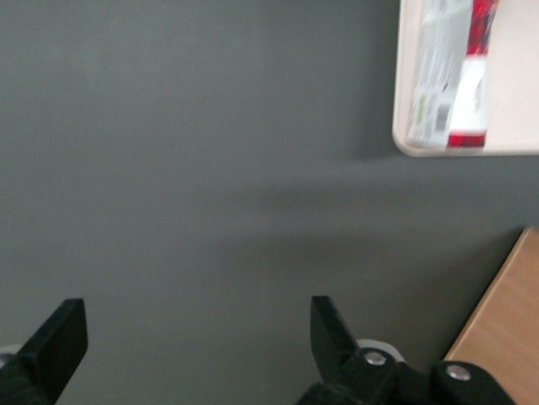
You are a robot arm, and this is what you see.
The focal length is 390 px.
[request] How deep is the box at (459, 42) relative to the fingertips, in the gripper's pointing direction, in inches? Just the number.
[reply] 10.5
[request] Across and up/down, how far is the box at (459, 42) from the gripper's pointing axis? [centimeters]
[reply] right 26.2, then up 15.2
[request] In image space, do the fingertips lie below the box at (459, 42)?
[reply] yes
